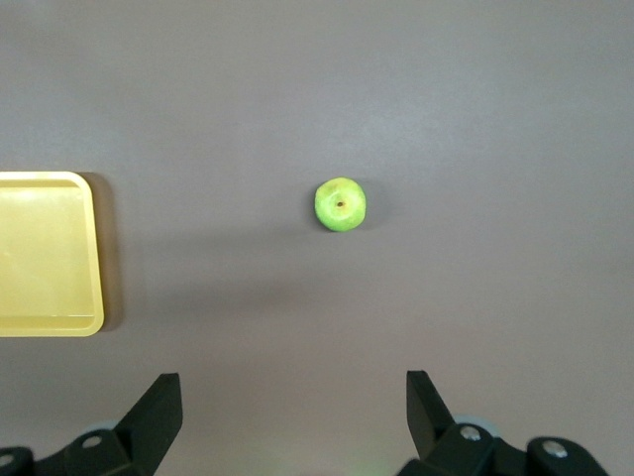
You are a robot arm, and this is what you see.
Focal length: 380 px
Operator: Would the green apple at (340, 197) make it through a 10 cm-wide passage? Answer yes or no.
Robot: yes
